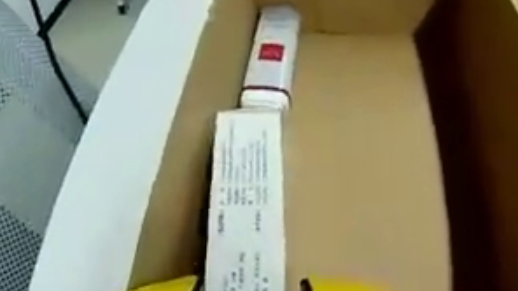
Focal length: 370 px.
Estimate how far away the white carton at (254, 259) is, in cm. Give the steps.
Physical span ≈ 2.6 cm
Opposite edges: (206, 258), (283, 260)
Span in the image = √((283 - 206)² + (260 - 258)²) = 77 px
Depth = focal length · physical span / span in the image = 370 · 2.6 / 77 = 12.5 cm
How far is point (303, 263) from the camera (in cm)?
17.3
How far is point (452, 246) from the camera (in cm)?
16.6
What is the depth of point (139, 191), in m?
0.213
